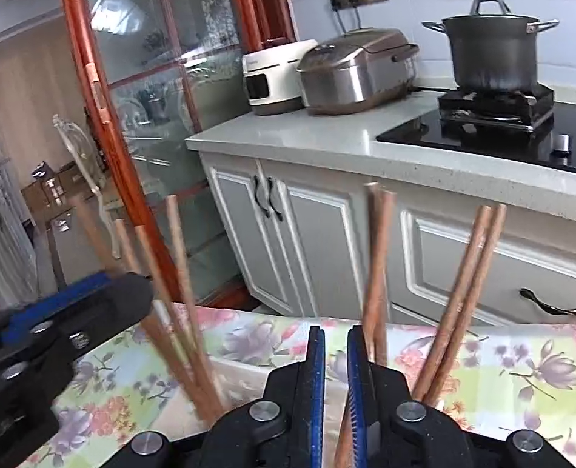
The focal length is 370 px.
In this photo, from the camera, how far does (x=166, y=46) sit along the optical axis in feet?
4.117

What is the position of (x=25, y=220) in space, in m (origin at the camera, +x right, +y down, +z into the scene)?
(-3.278, -0.192, 3.801)

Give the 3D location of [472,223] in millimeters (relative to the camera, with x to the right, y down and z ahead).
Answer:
(299, -19, 560)

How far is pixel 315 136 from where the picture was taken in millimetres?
829

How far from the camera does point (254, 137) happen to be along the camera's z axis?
0.979 m

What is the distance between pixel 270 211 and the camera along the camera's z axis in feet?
3.484

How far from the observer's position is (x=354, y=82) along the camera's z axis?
0.902 meters

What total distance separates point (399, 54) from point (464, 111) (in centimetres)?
35.0

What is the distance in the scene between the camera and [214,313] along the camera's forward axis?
0.507 meters

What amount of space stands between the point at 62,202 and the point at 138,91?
4.242 metres

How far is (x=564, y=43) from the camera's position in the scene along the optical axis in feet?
2.220

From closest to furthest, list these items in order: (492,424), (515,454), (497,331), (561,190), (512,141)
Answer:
(515,454) → (492,424) → (497,331) → (561,190) → (512,141)

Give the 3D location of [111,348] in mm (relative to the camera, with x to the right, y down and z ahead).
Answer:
(-266, 165, 493)

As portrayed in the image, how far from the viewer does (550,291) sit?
483mm

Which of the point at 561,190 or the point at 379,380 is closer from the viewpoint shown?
the point at 379,380

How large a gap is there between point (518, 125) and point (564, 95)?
0.353 m

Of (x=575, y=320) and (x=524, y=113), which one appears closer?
(x=575, y=320)

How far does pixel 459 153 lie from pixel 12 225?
3311mm

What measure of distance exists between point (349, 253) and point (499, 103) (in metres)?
0.477

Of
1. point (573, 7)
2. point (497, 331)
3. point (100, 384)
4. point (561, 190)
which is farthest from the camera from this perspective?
point (573, 7)

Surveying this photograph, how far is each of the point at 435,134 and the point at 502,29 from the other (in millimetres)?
253

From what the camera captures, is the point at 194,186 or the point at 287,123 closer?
the point at 287,123

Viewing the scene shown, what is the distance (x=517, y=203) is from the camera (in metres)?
0.449
